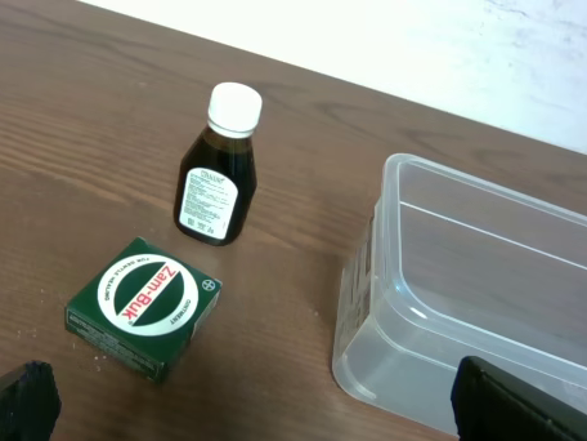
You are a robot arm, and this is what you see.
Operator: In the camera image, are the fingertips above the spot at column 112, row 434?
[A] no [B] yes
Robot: [B] yes
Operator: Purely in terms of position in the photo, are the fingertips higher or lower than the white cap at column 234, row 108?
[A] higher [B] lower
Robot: [B] lower
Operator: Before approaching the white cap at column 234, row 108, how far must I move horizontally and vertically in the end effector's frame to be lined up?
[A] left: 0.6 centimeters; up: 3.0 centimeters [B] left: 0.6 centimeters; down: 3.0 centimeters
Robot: [A] left: 0.6 centimeters; up: 3.0 centimeters
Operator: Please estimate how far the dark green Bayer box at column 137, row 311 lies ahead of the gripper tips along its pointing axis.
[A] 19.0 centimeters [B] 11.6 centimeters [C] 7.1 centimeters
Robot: [B] 11.6 centimeters
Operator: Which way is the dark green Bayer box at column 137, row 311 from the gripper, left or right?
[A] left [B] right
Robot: [A] left
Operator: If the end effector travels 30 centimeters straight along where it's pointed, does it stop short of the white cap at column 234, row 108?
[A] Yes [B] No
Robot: [B] No
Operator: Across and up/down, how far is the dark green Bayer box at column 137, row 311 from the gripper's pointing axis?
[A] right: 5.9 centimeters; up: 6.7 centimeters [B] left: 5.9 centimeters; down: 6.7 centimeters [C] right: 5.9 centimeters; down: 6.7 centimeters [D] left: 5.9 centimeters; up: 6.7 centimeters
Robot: [B] left: 5.9 centimeters; down: 6.7 centimeters
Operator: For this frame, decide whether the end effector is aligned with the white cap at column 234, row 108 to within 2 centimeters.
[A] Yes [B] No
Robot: [B] No
